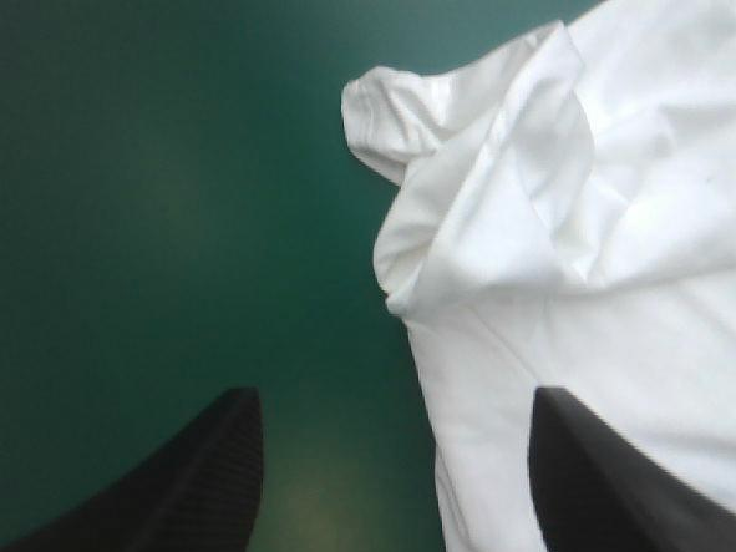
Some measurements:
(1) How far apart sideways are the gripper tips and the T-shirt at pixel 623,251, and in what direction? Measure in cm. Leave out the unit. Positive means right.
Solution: 11.5
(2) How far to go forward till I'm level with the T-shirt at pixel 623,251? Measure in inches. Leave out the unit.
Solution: 7.5
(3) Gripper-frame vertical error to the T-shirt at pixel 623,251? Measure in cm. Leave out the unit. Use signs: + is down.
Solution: 3.0
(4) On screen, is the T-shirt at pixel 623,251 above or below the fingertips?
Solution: above
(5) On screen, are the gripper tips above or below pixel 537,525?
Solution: above
